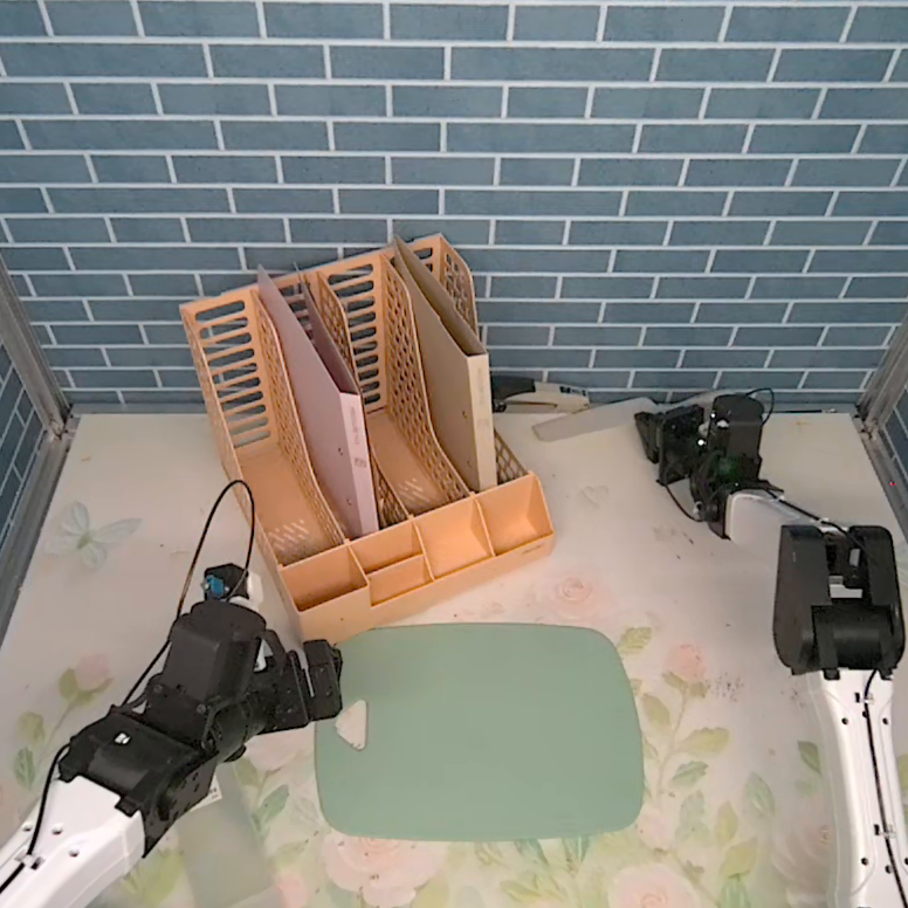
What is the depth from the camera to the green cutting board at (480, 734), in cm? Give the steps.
Edge pixels: (480, 624), (480, 845)
Real size ≈ 24.8 cm
Apparent size = 845 − 624 = 221 px
Focal length ≈ 860 px
Depth = focal length × real size ÷ apparent size = 860 × 24.8 ÷ 221 = 96.5 cm
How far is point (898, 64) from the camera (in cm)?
90.5
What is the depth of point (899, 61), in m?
0.904
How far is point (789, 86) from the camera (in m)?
0.919
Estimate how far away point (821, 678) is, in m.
0.734
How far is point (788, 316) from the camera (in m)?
1.160
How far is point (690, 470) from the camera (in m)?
1.070
